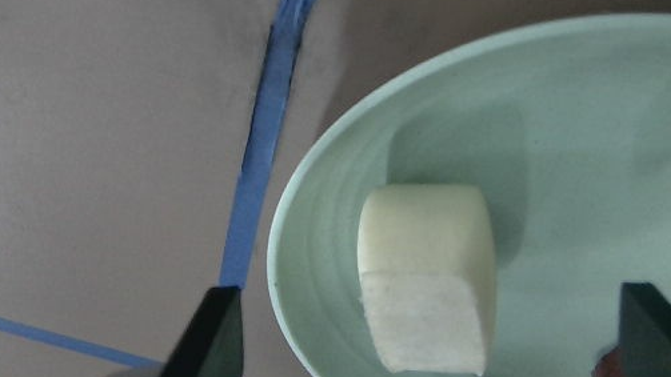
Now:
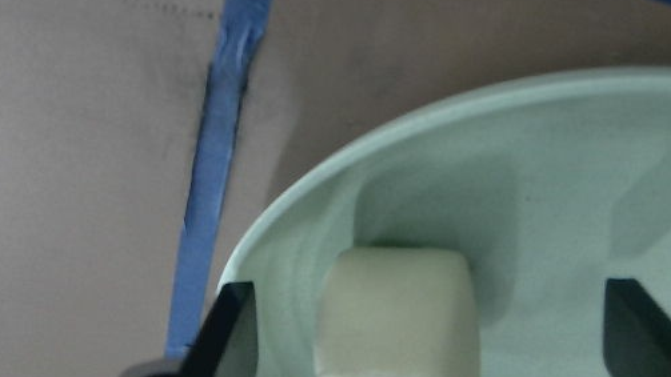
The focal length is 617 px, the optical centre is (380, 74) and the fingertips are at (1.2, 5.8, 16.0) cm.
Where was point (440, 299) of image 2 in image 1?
[464, 217]
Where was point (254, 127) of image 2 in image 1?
[305, 80]
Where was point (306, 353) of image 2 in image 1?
[343, 291]
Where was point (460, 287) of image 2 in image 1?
[479, 209]
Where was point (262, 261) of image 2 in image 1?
[311, 195]
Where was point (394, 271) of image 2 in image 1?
[423, 196]
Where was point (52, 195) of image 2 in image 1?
[130, 144]
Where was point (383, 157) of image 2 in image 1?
[414, 103]
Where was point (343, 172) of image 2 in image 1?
[382, 108]
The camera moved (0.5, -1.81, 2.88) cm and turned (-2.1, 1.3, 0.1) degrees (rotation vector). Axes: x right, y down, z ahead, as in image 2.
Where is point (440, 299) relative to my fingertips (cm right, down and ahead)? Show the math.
In image 1: (464, 217)
Lens distortion: small
With the camera's turn undone = (464, 217) rotated by (2.1, -1.3, -0.1) degrees = (449, 193)
Disparity in y = 193 - 299 = -106 px
Pixels from centre = 193 - 74 = 119 px
Depth = (focal length × move down - pixels from centre × move ahead) / disparity = (617 × (-1.81) - 119 × 2.88) / (-106) = (-1116.77 - 342.72) / (-106) = -1459.49 / (-106) = 13.8 cm
Right of the camera = (x - centre x) × depth / focal length = (440 - 380) × 13.8 / 617 = 1.3 cm
Down from the camera = (y - centre y) × depth / focal length = (299 - 74) × 13.8 / 617 = 5.0 cm
Offset = (right, down, depth) - fingertips = (1.3, 5.0, 13.8) - (1.2, 5.8, 16.0) = (0.1, -0.8, -2.2) cm
Is that point where the fingertips would close? maybe
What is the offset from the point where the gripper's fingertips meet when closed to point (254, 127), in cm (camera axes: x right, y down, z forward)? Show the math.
In image 1: (305, 80)
Lens distortion: small
With the camera's turn undone = (305, 80) rotated by (2.1, -1.3, -0.1) degrees = (291, 58)
Disparity in y = 58 - 127 = -69 px
Pixels from centre = 58 - 74 = -16 px
Depth = (focal length × move down - pixels from centre × move ahead) / disparity = (617 × (-1.81) - (-16) × 2.88) / (-69) = (-1116.77 - (-46.08)) / (-69) = -1070.69 / (-69) = 15.5 cm
Right of the camera = (x - centre x) × depth / focal length = (254 - 380) × 15.5 / 617 = -3.2 cm
Down from the camera = (y - centre y) × depth / focal length = (127 - 74) × 15.5 / 617 = 1.3 cm
Offset = (right, down, depth) - fingertips = (-3.2, 1.3, 15.5) - (1.2, 5.8, 16.0) = (-4.4, -4.5, -0.5) cm
Is that point where the fingertips would close? no
